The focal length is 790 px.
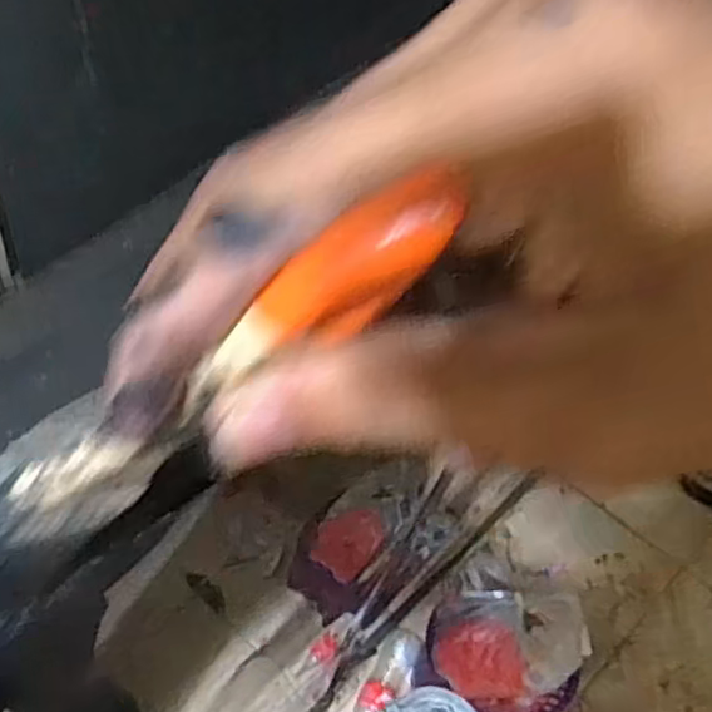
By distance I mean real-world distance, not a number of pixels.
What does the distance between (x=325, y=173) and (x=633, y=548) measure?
1.79 metres

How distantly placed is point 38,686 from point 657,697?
1201 mm

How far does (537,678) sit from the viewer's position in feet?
4.16

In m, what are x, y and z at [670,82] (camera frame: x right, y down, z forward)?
(0.036, -0.032, 0.112)

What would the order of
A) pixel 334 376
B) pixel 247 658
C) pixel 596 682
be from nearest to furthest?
pixel 334 376, pixel 247 658, pixel 596 682

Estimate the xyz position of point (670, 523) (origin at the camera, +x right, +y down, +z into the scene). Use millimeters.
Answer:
(620, 360, 1716)

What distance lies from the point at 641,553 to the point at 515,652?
0.58 metres

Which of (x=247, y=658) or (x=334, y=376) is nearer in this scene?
(x=334, y=376)

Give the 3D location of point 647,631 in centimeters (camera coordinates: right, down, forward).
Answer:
(58.2, 57.9, 168.2)

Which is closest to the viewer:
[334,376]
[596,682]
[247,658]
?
[334,376]

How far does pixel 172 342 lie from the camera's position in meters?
0.12

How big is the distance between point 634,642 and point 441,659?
1.981 ft

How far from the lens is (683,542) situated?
1708 millimetres

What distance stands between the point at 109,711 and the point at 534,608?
2.235 ft

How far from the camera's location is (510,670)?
4.120ft

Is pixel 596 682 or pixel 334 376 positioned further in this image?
pixel 596 682

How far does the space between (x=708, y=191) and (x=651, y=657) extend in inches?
68.97

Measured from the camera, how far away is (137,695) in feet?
3.41

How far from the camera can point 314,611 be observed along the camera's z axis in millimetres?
1154

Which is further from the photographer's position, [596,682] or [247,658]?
[596,682]

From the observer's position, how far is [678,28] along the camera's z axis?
113mm

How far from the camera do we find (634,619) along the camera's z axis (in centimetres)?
170.4

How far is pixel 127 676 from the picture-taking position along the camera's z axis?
1039 mm
